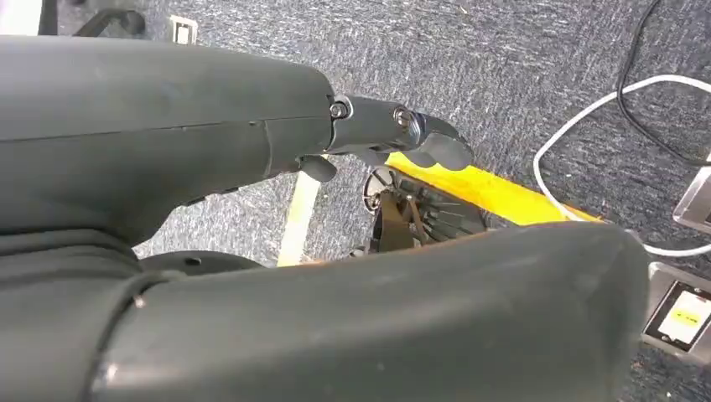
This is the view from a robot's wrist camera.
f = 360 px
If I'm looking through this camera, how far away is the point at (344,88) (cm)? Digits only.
57.8

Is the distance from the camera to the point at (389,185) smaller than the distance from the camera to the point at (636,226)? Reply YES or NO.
NO.

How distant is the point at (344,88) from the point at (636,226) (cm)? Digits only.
44.2

